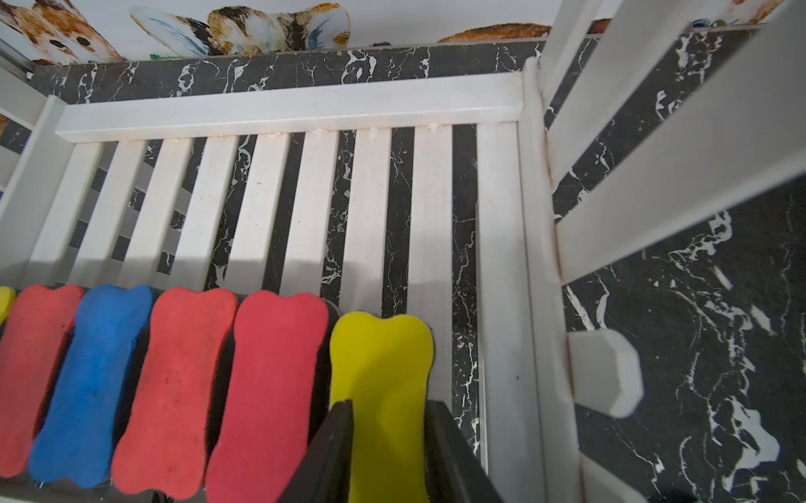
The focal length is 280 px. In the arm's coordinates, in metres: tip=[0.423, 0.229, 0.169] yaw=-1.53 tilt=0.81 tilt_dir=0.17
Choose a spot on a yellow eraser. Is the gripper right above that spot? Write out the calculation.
Yellow eraser: pixel (381, 357)
Spot straight below the gripper: (392, 415)
Error right in the image ≈ -0.003 m
Error up in the image ≈ 0.017 m
Image right, in the arm's axes = (cos(yaw), sin(yaw)) = (cos(-1.53), sin(-1.53)) = (0.041, -0.999)
Image up, in the arm's axes = (-sin(yaw), cos(yaw)) = (0.999, 0.041)
Move = error right × image right + error up × image up = -0.003 × (0.041, -0.999) + 0.017 × (0.999, 0.041) = (0.017, 0.004) m
Target = tip + move = (0.423, 0.229) + (0.017, 0.004) = (0.440, 0.233) m
Length of the move = √(0.017² + 0.004²) = 0.017 m
Lined up (within 0.02 m)? 0.017 < 0.02, so yes
